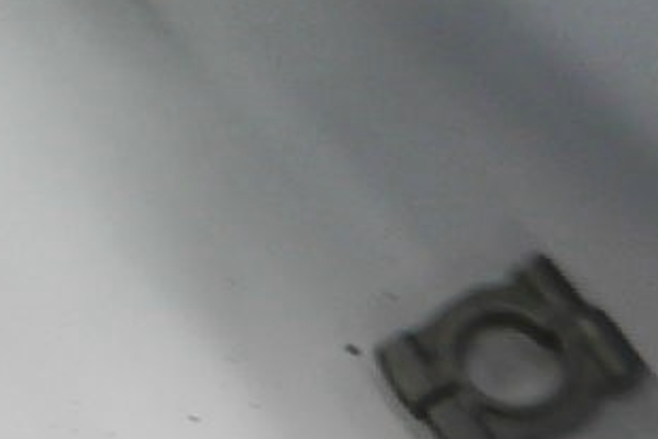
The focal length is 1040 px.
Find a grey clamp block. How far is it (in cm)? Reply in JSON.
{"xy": [480, 427], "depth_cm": 26.2}
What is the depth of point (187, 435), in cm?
28.8
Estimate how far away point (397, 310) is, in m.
0.289
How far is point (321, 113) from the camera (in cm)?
31.7
